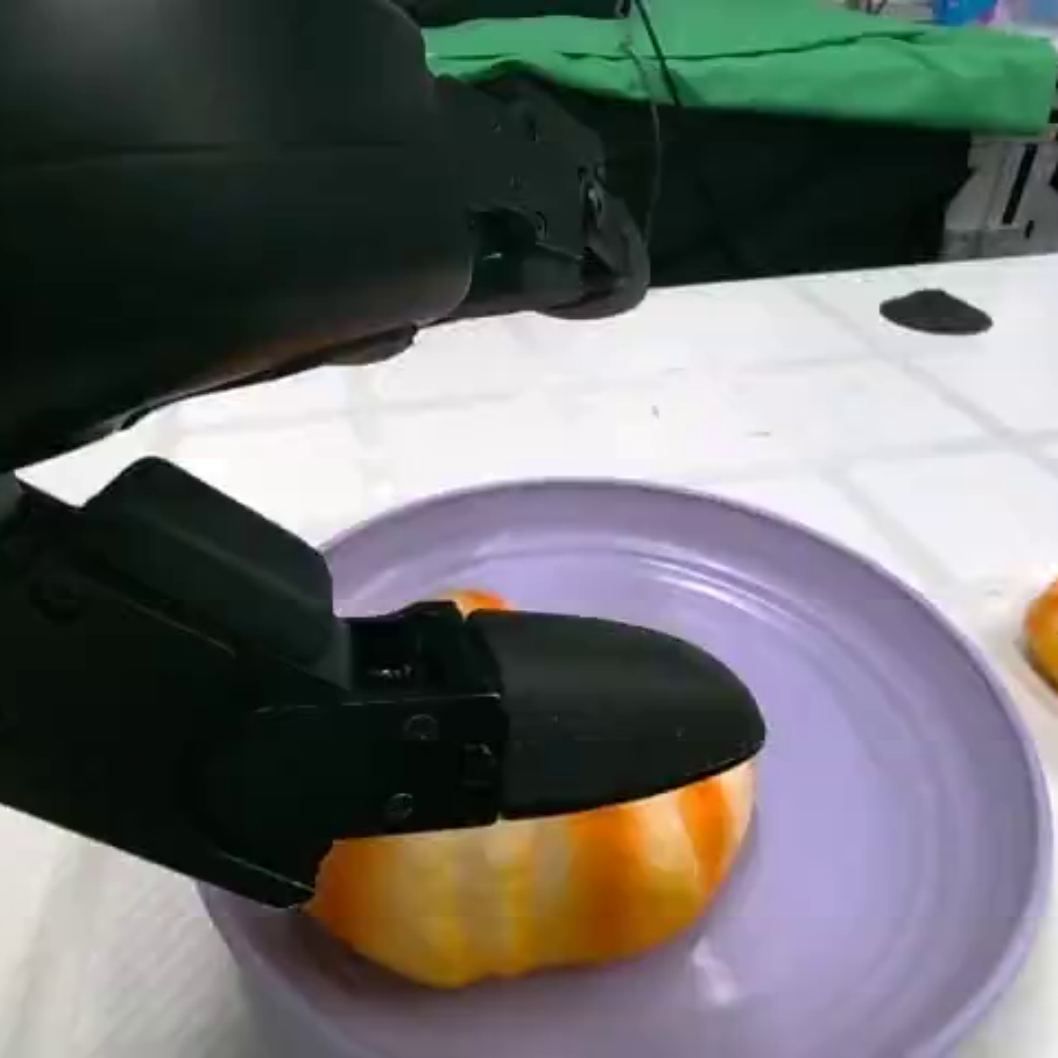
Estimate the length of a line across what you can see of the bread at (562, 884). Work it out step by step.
Physical span ≈ 9.2 cm
Edges: (329, 931), (742, 849)
Span in pixels = √((742 - 329)² + (931 - 849)²) = 421 px
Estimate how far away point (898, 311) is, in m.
0.51
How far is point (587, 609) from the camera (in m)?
0.28
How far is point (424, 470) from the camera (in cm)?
36.3
